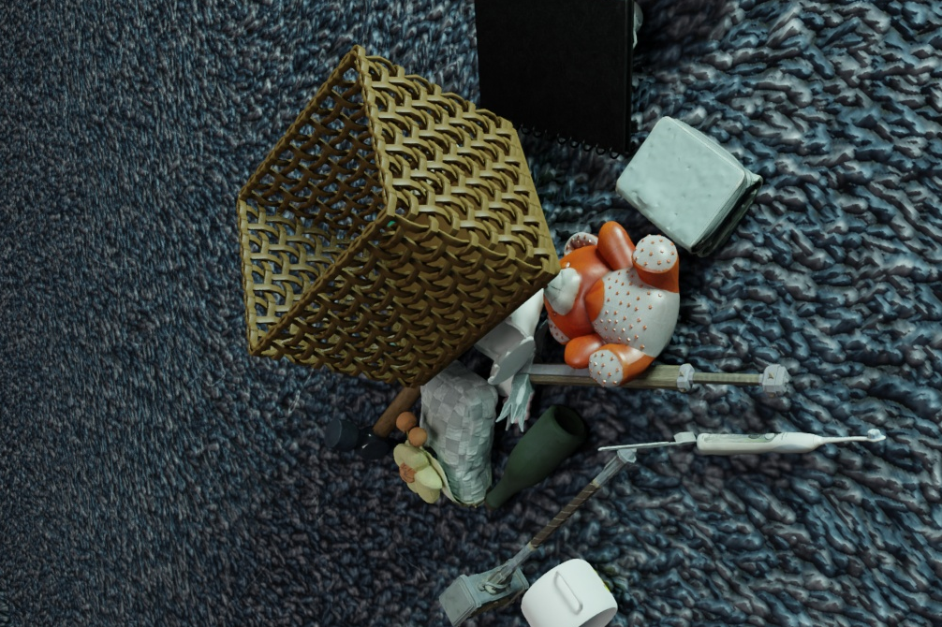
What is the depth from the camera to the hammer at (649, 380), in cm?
91.2
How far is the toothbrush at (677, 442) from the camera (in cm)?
83.0
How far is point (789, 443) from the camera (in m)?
0.809
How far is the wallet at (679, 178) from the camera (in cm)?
87.2
